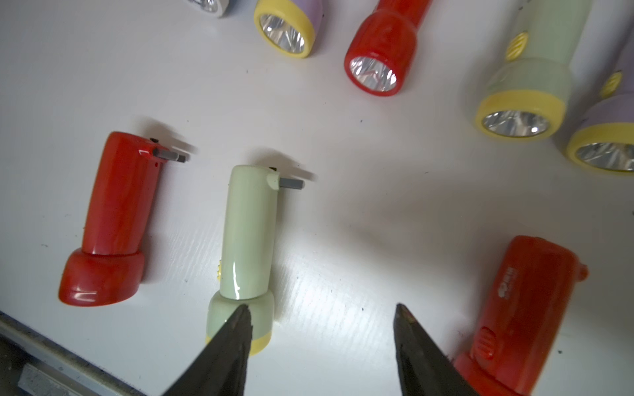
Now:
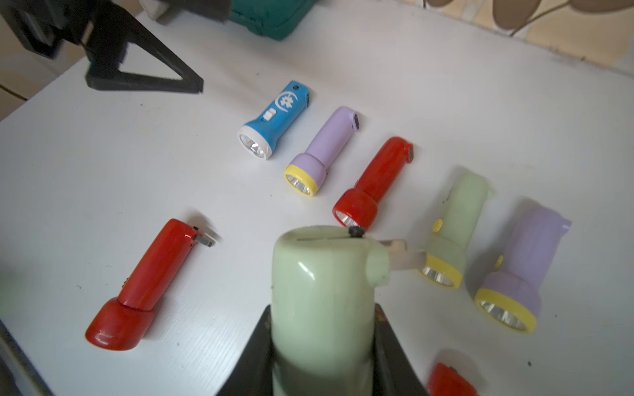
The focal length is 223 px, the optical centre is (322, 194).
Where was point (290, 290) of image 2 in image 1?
moved
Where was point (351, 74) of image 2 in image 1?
out of view
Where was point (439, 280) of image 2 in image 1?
[514, 132]
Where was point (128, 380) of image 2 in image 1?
[145, 325]
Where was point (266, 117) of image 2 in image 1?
out of view
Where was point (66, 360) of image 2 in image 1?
[70, 320]
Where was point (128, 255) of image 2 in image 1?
[85, 197]
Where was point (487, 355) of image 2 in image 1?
[578, 213]
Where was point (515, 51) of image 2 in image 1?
out of view
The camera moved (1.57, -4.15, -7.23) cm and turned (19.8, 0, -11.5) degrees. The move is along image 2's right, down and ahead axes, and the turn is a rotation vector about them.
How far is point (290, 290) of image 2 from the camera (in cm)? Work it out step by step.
In image 1: it moved, so can't triangulate
Estimated depth ≈ 7.1 cm
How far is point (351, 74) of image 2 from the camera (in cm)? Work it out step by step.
In image 1: out of view, so can't triangulate
Estimated depth ≈ 35.3 cm
